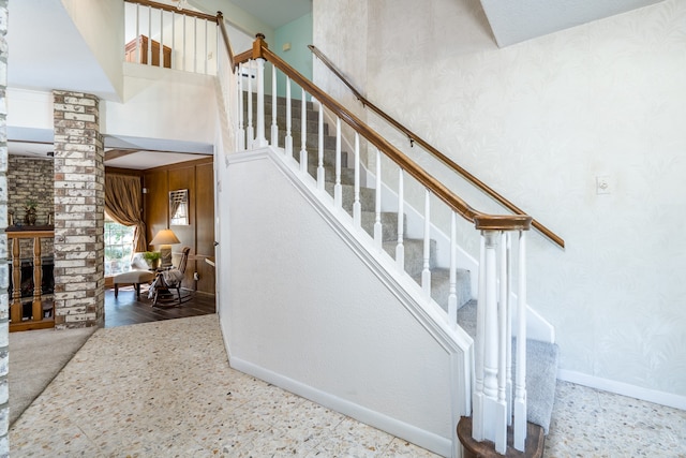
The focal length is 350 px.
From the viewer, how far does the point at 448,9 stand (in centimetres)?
276

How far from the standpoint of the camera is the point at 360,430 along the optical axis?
190cm

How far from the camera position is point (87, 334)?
3498 millimetres

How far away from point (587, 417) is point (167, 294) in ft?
19.4

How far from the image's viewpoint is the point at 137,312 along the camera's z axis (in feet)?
16.8

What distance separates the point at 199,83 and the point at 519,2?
3512 mm

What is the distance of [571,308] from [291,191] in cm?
203

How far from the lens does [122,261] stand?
7918 mm

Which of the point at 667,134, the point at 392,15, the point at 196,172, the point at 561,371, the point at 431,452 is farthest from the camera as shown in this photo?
the point at 196,172

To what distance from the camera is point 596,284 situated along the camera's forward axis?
2.27m

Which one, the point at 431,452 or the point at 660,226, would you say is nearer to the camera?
the point at 431,452

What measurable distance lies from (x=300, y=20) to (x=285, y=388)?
18.3 feet

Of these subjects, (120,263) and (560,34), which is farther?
(120,263)

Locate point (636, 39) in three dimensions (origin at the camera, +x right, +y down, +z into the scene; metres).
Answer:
(1.75, -1.13, 2.09)

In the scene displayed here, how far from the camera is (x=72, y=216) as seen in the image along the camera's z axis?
11.8ft

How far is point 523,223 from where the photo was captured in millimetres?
1392

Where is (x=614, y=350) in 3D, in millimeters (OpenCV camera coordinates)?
(1727, 770, 2227)

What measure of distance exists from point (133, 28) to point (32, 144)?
2.59 metres

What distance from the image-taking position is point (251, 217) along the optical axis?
2492 mm

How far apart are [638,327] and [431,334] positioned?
1.47 meters

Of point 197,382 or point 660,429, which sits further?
point 197,382

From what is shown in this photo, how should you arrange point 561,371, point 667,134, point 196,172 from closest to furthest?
point 667,134, point 561,371, point 196,172

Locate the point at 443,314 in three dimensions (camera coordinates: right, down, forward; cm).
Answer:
(49, 42, 171)
